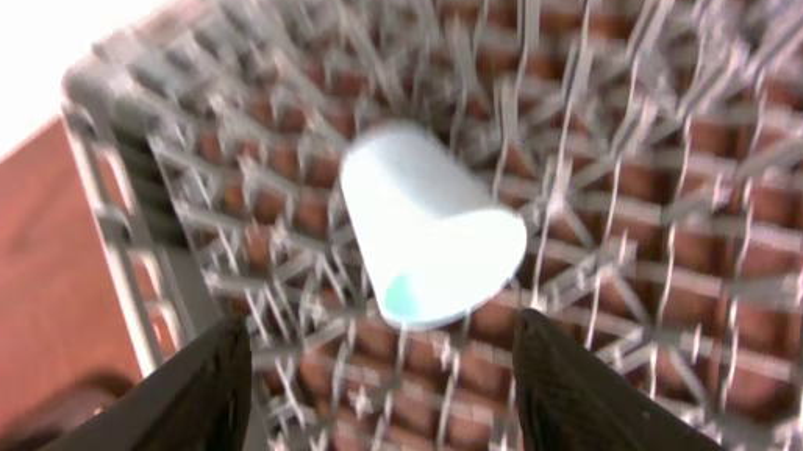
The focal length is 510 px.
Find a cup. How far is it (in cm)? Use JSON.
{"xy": [442, 239], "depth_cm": 22.5}
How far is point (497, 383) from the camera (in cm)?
33.5
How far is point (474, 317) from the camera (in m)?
0.348
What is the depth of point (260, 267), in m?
0.396
